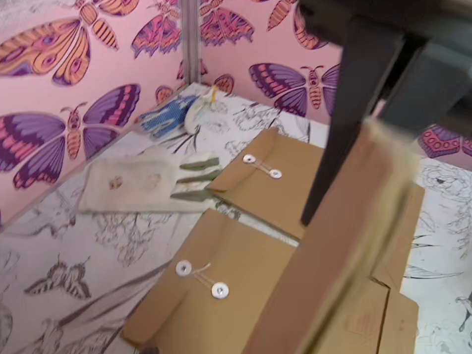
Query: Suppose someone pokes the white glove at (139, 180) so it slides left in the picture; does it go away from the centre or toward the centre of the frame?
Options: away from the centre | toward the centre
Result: away from the centre
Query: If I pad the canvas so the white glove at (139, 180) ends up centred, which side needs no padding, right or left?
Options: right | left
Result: right
